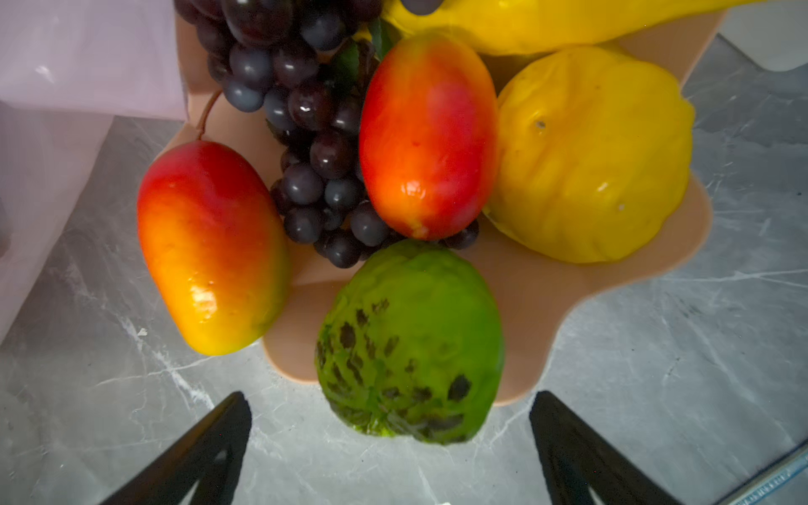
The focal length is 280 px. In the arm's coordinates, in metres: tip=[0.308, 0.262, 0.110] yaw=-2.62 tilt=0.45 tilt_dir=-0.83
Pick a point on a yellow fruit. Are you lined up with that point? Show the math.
Yellow fruit: pixel (596, 114)
Spot straight below the gripper: (397, 408)
Offset right in the image ≈ 0.061 m
Offset up in the image ≈ 0.090 m
Image right, in the arm's axes = (cos(yaw), sin(yaw)) = (cos(-2.62), sin(-2.62)) = (-0.867, -0.498)
Image up, in the arm's axes = (-sin(yaw), cos(yaw)) = (0.498, -0.867)
Move = offset right × image right + offset up × image up = 0.061 × (-0.867, -0.498) + 0.090 × (0.498, -0.867) = (-0.008, -0.108) m
Goal = tip + move = (0.308, 0.262) + (-0.008, -0.108) = (0.300, 0.154) m
Length of the move = √((-0.008)² + (-0.108)²) = 0.108 m
Lined up (within 0.02 m)? 0.108 ≥ 0.02, so no
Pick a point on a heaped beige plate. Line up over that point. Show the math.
Heaped beige plate: pixel (559, 288)
Spot straight below the gripper: (397, 408)
Offset right in the image ≈ 0.074 m
Offset up in the image ≈ 0.032 m
Image right, in the arm's axes = (cos(yaw), sin(yaw)) = (cos(-2.62), sin(-2.62)) = (-0.867, -0.498)
Image up, in the arm's axes = (-sin(yaw), cos(yaw)) = (0.498, -0.867)
Move = offset right × image right + offset up × image up = 0.074 × (-0.867, -0.498) + 0.032 × (0.498, -0.867) = (-0.048, -0.065) m
Goal = tip + move = (0.308, 0.262) + (-0.048, -0.065) = (0.260, 0.197) m
Length of the move = √((-0.048)² + (-0.065)²) = 0.081 m
Lined up already (within 0.02 m)? 0.081 ≥ 0.02, so no
